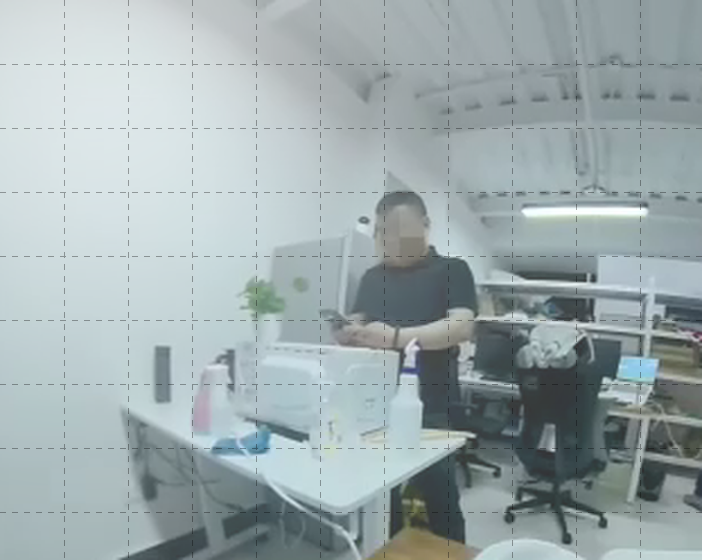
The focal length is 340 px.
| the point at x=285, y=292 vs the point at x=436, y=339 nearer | The point at x=436, y=339. |
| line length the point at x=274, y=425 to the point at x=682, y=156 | 10.9 ft. |
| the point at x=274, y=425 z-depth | 3.1 ft. |
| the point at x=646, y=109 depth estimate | 5.6 ft. |
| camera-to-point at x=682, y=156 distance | 6.6 ft. |
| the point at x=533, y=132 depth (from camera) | 8.3 ft. |
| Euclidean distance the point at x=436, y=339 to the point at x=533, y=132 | 7.7 ft. |
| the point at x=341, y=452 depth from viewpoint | 2.3 ft. |
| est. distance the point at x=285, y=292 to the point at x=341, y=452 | 3.5 ft. |
